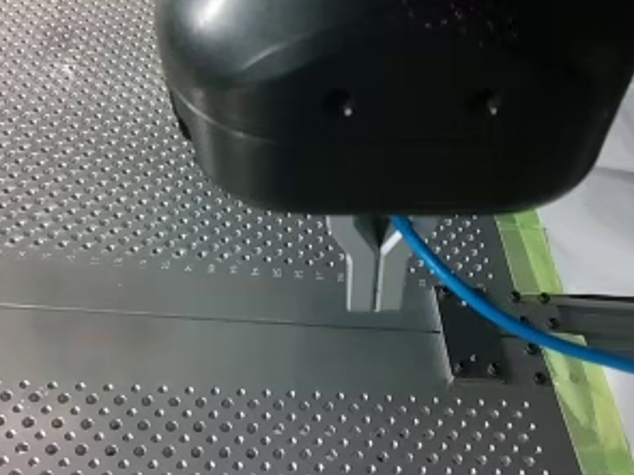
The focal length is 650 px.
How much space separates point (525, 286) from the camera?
2.091 feet

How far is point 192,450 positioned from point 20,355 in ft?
0.502

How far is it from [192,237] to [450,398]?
0.274m

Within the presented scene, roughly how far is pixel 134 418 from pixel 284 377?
4.70 inches

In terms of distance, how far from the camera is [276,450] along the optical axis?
0.484 m

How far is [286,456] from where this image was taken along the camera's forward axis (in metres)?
0.481

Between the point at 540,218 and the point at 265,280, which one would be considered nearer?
the point at 265,280

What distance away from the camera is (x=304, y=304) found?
0.580 meters

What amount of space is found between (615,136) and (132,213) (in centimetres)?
62.9

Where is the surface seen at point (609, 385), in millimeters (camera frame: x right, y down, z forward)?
(261, 133, 577)

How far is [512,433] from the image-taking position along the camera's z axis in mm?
527

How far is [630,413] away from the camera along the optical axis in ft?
1.842

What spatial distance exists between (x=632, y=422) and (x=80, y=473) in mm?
448

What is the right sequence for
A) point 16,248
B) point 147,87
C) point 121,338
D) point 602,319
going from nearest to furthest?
1. point 121,338
2. point 16,248
3. point 602,319
4. point 147,87

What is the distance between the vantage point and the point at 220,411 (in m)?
0.498

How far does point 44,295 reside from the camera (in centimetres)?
54.2

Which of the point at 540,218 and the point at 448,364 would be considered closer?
the point at 448,364

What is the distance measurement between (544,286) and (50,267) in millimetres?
460

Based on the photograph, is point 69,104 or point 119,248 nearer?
point 119,248

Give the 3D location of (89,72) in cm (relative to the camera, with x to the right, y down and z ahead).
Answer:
(-25.6, -18.6, 75.0)

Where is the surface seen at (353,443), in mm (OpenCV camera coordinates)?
(28, 159, 497)

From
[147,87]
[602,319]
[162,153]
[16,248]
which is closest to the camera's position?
[16,248]

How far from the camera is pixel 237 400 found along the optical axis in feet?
1.659
